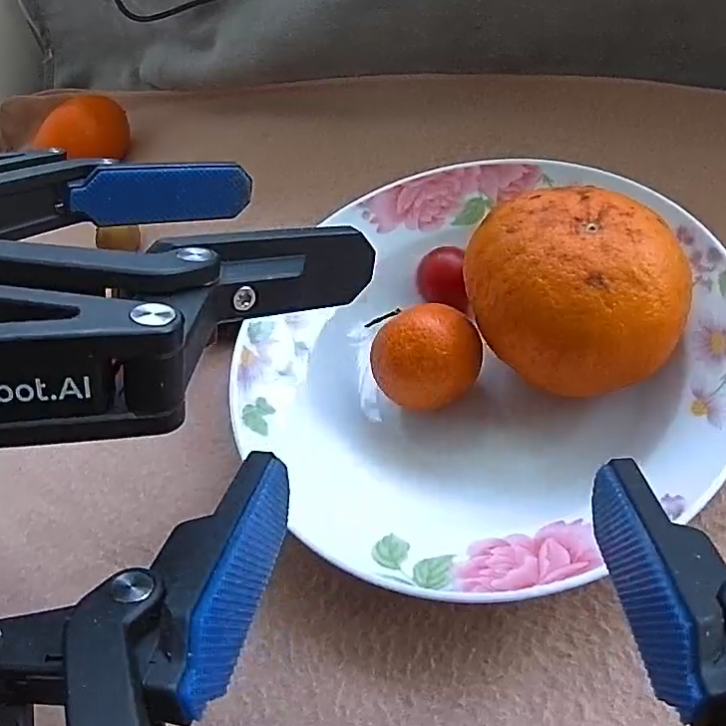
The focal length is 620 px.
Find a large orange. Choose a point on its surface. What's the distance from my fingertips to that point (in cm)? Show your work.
Where the fingertips would meet: pixel (439, 481), depth ≈ 12.9 cm
Large orange: pixel (577, 277), depth ≈ 17.0 cm
Forward = object depth - fingertip depth = 17.0 - 12.9 = 4.1 cm
Right of the fingertips ≈ 3.9 cm
Down from the fingertips ≈ -4.6 cm
Straight-line distance = √(forward² + right² + down²) = √(4.1² + 3.9² + (-4.6)²) = 7.3 cm
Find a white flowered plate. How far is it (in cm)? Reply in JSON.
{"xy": [467, 502], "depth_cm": 18.3}
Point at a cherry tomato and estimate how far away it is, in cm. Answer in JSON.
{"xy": [439, 277], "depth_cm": 22.6}
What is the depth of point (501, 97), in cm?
32.8
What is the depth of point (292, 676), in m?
0.157
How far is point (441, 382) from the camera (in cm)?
19.4
